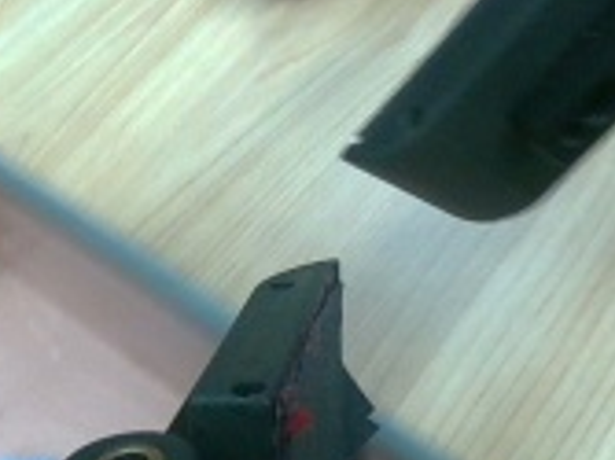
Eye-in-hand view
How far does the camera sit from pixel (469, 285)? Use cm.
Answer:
25.1 cm
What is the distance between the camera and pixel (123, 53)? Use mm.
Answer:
327 mm
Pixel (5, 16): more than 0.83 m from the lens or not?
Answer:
no
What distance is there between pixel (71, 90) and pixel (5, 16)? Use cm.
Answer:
5.2 cm
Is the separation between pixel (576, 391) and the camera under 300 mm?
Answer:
yes
